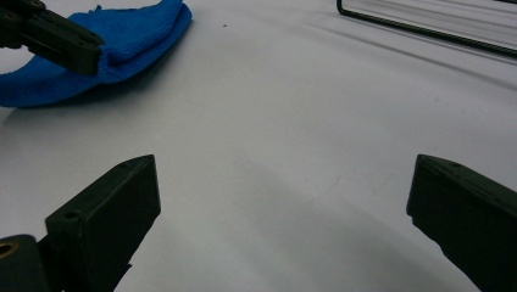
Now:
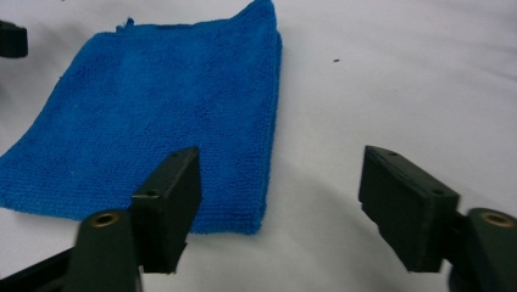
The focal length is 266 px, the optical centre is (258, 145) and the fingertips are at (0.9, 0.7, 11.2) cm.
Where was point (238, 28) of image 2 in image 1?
[161, 9]
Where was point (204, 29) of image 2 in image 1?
[143, 10]
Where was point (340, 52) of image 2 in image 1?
[229, 21]
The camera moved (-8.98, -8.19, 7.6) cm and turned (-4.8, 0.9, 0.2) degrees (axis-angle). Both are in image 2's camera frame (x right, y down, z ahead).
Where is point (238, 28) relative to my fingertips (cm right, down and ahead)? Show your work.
Same point in image 1: (161, 9)
Lens distortion: small
With the camera's turn undone = (161, 9) rotated by (4.8, -0.9, -0.2) degrees = (151, -21)
Shift in x = 151 - 238 = -87 px
Pixels from centre = 151 - 258 = -107 px
Depth = (focal length * move right - pixels from centre * move ahead) / shift = (266 * (-8.98) - (-107) * 7.6) / (-87) = (-2388.68 - (-813.2)) / (-87) = -1575.48 / (-87) = 18.1 cm
Right of the camera = (x - centre x) * depth / focal length = (238 - 258) * 18.1 / 266 = -1.4 cm
Down from the camera = (y - centre y) * depth / focal length = (28 - 145) * 18.1 / 266 = -8.0 cm
Offset = (right, down, depth) - fingertips = (-1.4, -8.0, 18.1) - (0.9, 0.7, 11.2) = (-2.3, -8.7, 6.9) cm
Is that point where the fingertips would close? no
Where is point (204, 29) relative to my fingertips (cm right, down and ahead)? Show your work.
Same point in image 1: (143, 10)
Lens distortion: small
With the camera's turn undone = (143, 10) rotated by (4.8, -0.9, -0.2) degrees = (132, -20)
Shift in x = 132 - 204 = -72 px
Pixels from centre = 132 - 258 = -126 px
Depth = (focal length * move right - pixels from centre * move ahead) / shift = (266 * (-8.98) - (-126) * 7.6) / (-72) = (-2388.68 - (-957.6)) / (-72) = -1431.08 / (-72) = 19.9 cm
Right of the camera = (x - centre x) * depth / focal length = (204 - 258) * 19.9 / 266 = -4.0 cm
Down from the camera = (y - centre y) * depth / focal length = (29 - 145) * 19.9 / 266 = -8.7 cm
Offset = (right, down, depth) - fingertips = (-4.0, -8.7, 19.9) - (0.9, 0.7, 11.2) = (-4.9, -9.4, 8.7) cm
Is that point where the fingertips would close? no
